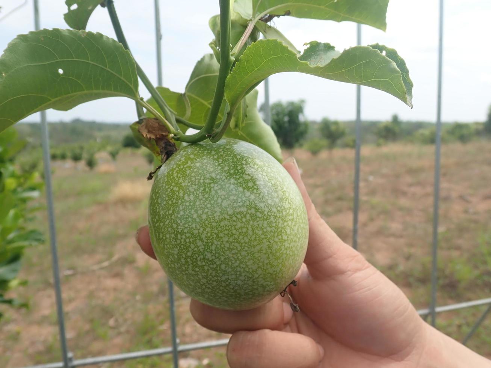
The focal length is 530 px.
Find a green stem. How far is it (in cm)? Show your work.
Location: (156, 97)
Endpoints: (134, 62), (178, 129)
Apparent size = sqrt((178 - 134)**2 + (129 - 62)**2) = 80 px
Actual size ~ 3.6 cm
Depth = focal length * actual size / apparent size = 530 * 3.6 / 80 = 23.9 cm
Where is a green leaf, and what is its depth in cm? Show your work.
Location: (319, 65)
Endpoints: (235, 65), (406, 70)
Apparent size = sqrt((406 - 235)**2 + (70 - 65)**2) = 171 px
Actual size ~ 6.2 cm
Depth = focal length * actual size / apparent size = 530 * 6.2 / 171 = 19.2 cm
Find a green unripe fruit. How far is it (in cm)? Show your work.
Location: (228, 223)
Endpoints: (186, 145), (267, 300)
Apparent size = sqrt((267 - 186)**2 + (300 - 145)**2) = 175 px
Actual size ~ 7.3 cm
Depth = focal length * actual size / apparent size = 530 * 7.3 / 175 = 22.1 cm
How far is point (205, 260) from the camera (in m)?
0.21
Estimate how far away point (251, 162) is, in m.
0.23
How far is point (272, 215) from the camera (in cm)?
21.8
